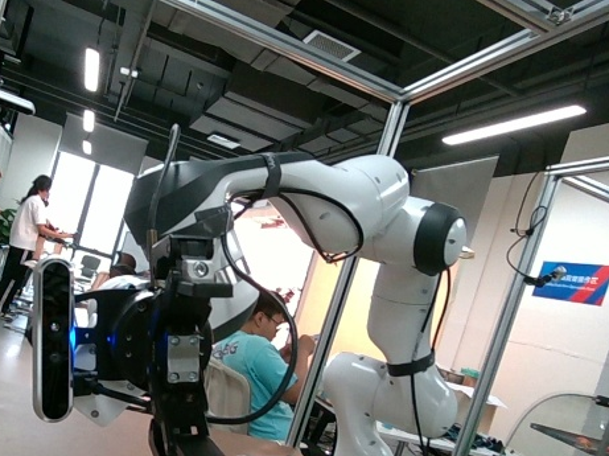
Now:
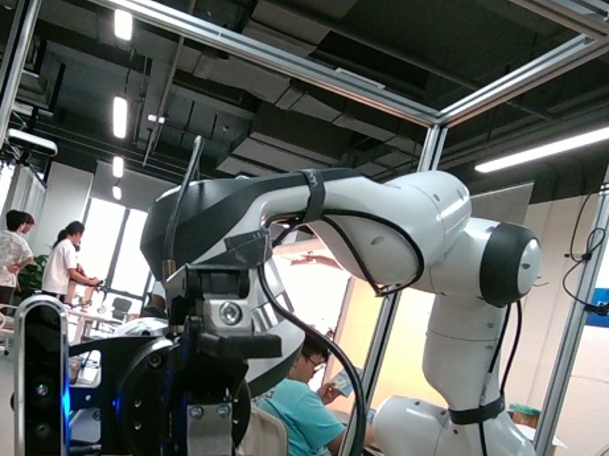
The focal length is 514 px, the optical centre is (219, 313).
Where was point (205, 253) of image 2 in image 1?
[179, 223]
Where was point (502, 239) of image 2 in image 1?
[434, 217]
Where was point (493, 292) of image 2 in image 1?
[424, 263]
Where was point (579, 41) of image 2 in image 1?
[526, 34]
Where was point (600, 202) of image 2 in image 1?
[545, 182]
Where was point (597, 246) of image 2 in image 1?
[539, 223]
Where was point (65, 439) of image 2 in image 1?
[72, 366]
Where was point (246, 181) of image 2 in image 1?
[215, 160]
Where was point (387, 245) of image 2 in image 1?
[333, 220]
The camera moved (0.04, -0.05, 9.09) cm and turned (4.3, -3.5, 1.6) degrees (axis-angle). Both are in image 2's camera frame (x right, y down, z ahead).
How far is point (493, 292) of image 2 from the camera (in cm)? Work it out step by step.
Match in image 1: (424, 263)
Lens distortion: small
Corrected for the turn = (424, 263) rotated by (-4.3, 3.5, -1.6) degrees = (459, 295)
Shift in x = 459 - 493 = -34 px
Pixels from centre = 459 - 219 = 240 px
Depth = (focal length * move right - pixels from centre * move ahead) / shift = (514 * 0.04 - 240 * 9.09) / (-34) = (20.56 - 2181.6) / (-34) = -2161.04 / (-34) = 63.6 cm
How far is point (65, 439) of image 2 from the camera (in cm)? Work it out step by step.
Match in image 1: (72, 366)
Lens distortion: small
Corrected for the turn = (72, 366) rotated by (-4.3, 3.5, -1.6) degrees = (106, 408)
Shift in x = 106 - 65 = 41 px
Pixels from centre = 106 - 219 = -113 px
Depth = (focal length * move right - pixels from centre * move ahead) / shift = (514 * 0.04 - (-113) * 9.09) / 41 = (20.56 - (-1027.17)) / 41 = 1047.73 / 41 = 25.6 cm
